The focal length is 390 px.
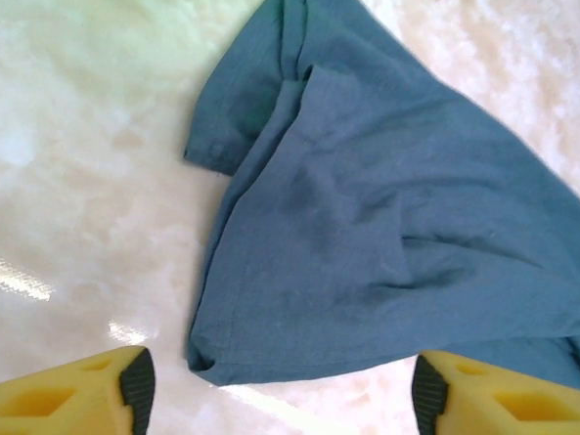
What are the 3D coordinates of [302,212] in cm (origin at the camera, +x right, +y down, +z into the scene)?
(0.7, -0.2, 20.3)

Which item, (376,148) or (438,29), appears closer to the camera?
(376,148)

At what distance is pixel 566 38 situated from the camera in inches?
16.89

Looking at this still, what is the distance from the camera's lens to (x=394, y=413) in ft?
0.70

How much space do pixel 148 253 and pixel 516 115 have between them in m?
0.33

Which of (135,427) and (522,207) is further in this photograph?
(522,207)

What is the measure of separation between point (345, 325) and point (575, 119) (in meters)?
0.37

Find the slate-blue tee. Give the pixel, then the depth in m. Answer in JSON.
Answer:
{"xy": [365, 214], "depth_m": 0.218}

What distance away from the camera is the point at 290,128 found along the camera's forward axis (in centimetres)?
20.1

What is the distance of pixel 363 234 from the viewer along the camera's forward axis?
0.702 ft

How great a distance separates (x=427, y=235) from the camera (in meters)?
0.24

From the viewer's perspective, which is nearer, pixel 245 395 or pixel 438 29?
pixel 245 395

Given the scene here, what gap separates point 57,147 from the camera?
0.16 meters

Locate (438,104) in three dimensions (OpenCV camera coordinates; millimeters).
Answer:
(100, -76, 263)

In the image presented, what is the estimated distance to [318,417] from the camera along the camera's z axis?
0.19m

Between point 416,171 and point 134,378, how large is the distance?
206 millimetres

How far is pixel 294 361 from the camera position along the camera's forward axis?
0.19m

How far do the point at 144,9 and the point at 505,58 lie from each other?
318 mm
